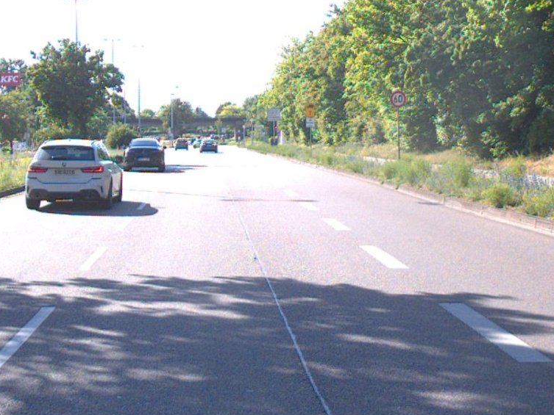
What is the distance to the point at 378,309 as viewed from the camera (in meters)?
10.8

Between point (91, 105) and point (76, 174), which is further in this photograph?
point (91, 105)

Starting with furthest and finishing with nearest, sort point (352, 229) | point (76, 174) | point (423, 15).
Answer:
point (423, 15)
point (76, 174)
point (352, 229)

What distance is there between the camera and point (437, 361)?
824 centimetres

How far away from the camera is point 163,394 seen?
7.18 m

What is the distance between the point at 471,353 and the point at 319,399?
1.82 metres

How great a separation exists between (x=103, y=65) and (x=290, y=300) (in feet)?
201

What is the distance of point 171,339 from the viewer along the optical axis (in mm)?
9166

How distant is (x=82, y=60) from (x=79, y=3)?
13148 mm

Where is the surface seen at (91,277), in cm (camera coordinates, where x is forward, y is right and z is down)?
(1327, -205, 73)

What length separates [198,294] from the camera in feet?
38.9

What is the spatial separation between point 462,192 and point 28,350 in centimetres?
2040

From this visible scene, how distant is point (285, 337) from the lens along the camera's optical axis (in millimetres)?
9304

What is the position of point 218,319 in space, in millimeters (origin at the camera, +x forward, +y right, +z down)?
(10184, -491, 911)

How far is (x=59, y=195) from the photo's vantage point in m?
24.4

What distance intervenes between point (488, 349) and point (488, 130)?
121ft

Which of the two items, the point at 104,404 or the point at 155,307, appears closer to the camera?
the point at 104,404

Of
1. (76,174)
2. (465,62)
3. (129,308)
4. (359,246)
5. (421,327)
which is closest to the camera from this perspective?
(421,327)

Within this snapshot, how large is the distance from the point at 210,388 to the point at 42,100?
61623mm

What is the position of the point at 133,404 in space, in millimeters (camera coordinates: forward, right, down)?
(7028, -836, 1092)

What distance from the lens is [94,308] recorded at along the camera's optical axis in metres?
10.8

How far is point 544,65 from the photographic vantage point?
41.7 m

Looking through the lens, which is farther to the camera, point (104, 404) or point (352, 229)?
point (352, 229)
